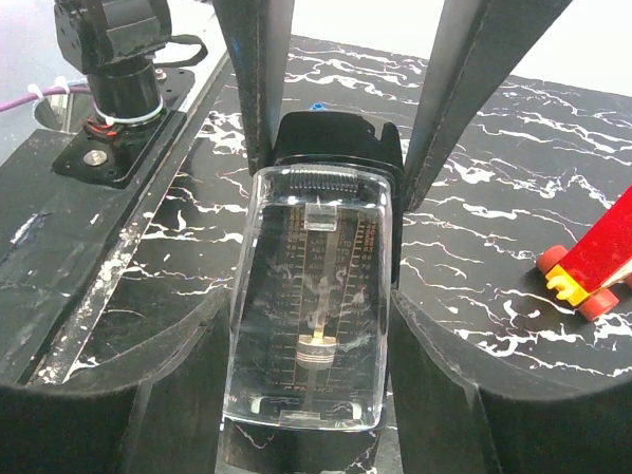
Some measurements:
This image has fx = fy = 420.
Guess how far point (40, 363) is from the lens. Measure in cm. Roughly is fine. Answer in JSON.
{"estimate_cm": 27}
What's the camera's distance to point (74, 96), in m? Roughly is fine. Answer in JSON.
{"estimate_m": 0.45}
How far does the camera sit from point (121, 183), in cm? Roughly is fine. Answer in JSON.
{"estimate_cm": 37}
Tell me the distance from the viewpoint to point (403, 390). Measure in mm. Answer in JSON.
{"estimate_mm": 115}
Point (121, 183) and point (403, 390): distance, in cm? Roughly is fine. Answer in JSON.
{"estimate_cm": 34}
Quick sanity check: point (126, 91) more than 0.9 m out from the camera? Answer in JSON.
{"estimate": false}
